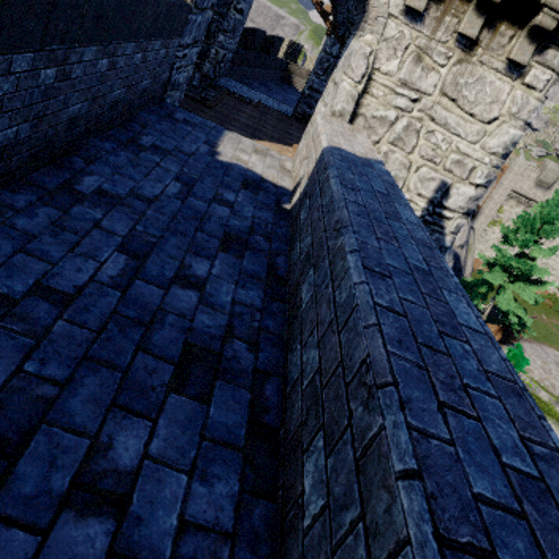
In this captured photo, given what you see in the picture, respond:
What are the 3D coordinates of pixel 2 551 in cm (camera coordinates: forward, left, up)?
(195, 106, -104)

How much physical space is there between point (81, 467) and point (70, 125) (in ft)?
12.8

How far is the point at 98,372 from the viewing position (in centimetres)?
291

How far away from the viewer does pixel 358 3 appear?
9696 mm

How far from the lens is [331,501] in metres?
2.11

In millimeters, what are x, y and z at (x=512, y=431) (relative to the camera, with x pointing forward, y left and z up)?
(2252, -1010, -657)

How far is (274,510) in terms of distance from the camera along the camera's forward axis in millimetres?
2654

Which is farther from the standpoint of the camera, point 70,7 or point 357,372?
point 70,7

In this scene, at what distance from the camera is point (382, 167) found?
6.71 m

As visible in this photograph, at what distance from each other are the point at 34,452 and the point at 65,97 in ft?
11.8

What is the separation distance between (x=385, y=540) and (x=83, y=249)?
3.14m

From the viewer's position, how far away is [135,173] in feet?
18.5

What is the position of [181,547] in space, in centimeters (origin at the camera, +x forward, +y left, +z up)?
(230, 44, -119)

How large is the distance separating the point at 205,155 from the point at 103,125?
5.09 feet

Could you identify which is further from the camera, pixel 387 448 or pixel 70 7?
pixel 70 7

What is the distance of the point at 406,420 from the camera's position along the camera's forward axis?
197 centimetres

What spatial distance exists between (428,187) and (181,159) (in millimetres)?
5101

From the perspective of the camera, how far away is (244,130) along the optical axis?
12070 millimetres

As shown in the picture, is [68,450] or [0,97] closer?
[68,450]

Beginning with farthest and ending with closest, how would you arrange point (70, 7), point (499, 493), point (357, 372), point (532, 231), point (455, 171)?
point (532, 231), point (455, 171), point (70, 7), point (357, 372), point (499, 493)

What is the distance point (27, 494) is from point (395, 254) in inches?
106

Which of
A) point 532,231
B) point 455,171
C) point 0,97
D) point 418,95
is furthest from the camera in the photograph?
point 532,231

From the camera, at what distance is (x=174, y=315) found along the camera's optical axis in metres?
3.70
